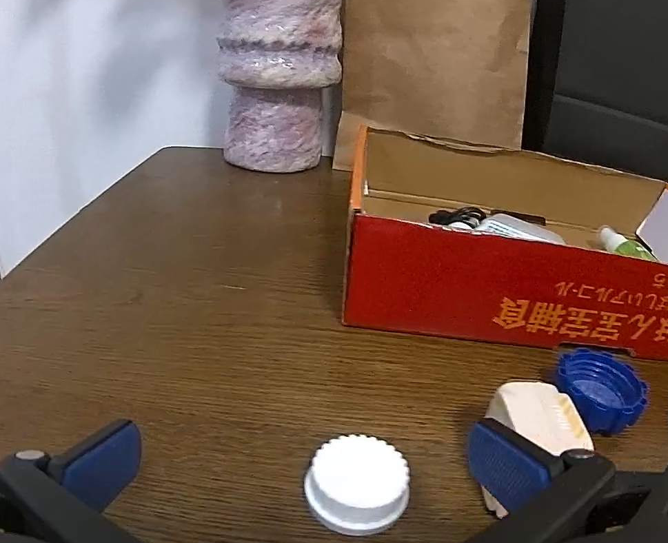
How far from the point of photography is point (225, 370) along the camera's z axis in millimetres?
253

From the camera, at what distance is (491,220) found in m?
0.34

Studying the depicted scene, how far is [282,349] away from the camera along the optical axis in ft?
0.90

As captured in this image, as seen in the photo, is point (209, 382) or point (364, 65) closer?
point (209, 382)

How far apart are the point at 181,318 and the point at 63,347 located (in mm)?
71

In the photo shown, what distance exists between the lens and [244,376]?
9.90 inches

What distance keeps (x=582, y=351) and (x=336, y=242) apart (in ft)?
0.67

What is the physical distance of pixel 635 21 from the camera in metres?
0.43

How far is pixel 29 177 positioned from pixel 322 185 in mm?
483

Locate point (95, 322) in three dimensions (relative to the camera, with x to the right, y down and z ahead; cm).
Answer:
(-13.9, 2.9, 27.8)

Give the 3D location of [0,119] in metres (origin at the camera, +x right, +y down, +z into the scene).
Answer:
(-0.499, -0.238, 0.635)

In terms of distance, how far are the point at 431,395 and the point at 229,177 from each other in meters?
0.35

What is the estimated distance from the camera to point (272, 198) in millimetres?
473

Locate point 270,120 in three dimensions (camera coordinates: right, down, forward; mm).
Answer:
(-64, -156, 511)

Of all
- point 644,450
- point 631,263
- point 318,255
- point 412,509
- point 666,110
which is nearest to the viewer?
point 412,509

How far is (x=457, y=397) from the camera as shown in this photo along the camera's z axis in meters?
0.25

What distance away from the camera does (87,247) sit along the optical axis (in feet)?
1.19

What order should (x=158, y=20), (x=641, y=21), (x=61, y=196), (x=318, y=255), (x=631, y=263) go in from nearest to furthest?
1. (x=631, y=263)
2. (x=318, y=255)
3. (x=641, y=21)
4. (x=158, y=20)
5. (x=61, y=196)

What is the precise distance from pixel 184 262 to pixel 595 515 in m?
0.31

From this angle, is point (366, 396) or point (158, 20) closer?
point (366, 396)

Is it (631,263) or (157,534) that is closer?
(157,534)

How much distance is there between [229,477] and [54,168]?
648 mm

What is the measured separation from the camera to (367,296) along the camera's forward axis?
0.28 m
